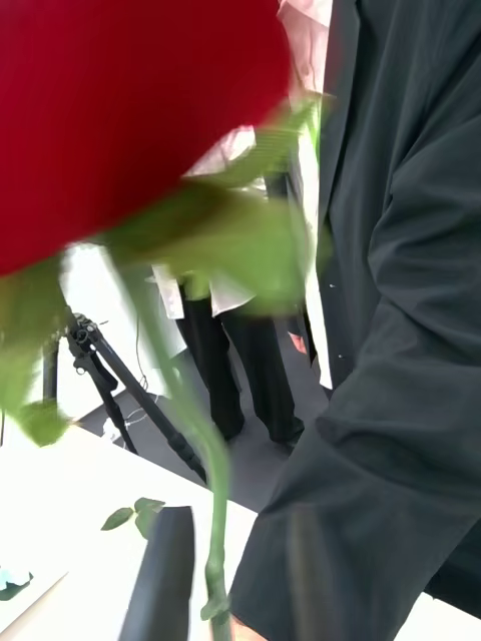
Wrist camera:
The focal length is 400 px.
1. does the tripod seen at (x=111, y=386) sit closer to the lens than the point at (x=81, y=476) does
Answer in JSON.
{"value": false}
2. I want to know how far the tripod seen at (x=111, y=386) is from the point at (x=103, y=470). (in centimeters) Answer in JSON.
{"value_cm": 35.4}
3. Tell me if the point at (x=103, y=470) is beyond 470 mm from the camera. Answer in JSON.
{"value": true}
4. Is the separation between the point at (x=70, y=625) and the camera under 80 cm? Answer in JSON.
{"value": true}
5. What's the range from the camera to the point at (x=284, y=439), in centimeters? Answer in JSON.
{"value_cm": 176.7}
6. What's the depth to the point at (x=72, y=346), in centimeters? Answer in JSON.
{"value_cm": 107.4}
